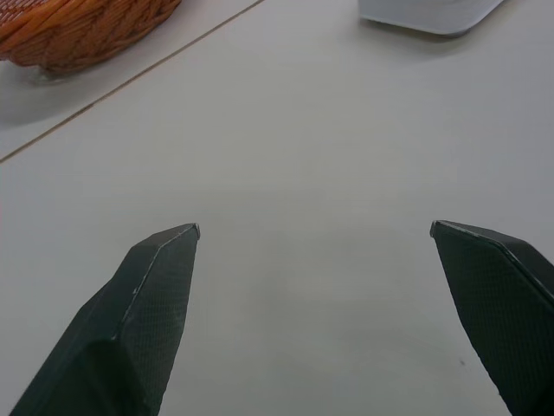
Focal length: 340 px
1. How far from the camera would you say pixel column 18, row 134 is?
approximately 10.8 inches
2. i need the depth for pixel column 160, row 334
approximately 2.8 inches
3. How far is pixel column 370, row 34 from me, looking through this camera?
approximately 8.5 inches
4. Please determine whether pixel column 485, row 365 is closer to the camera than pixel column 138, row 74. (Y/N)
Y
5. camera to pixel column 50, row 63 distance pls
approximately 11.4 inches
